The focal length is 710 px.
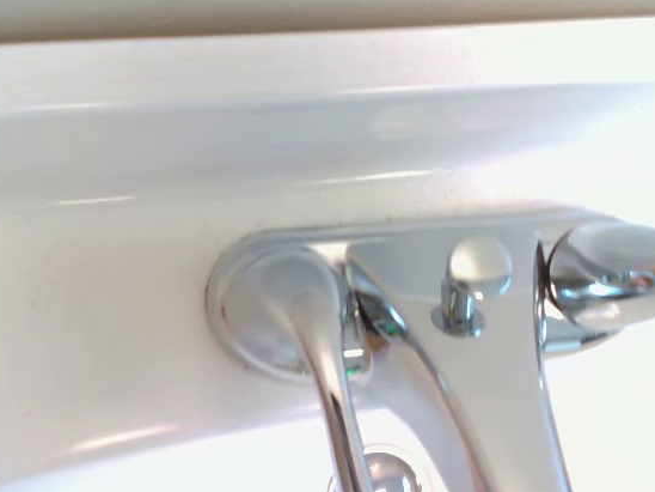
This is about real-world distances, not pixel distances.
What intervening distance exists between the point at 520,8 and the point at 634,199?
92mm

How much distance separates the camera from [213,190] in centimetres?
26.1

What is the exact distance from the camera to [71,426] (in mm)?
249

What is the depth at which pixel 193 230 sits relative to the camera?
0.261 meters

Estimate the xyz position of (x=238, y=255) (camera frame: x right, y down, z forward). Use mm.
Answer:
(-32, 3, 259)

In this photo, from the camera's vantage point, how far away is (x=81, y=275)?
0.829 ft

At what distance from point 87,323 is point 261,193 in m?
0.076

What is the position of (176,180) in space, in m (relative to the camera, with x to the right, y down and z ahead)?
(-0.053, -0.023, 0.254)

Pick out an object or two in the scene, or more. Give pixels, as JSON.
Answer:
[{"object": "small lift knob", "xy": [476, 266]}]

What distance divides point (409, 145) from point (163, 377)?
0.122m

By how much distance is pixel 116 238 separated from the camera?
10.06 inches

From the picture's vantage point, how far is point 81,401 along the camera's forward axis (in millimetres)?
250

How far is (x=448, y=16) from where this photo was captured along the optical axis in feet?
0.890

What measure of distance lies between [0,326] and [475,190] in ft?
0.591

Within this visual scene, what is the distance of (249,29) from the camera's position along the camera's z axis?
259 millimetres
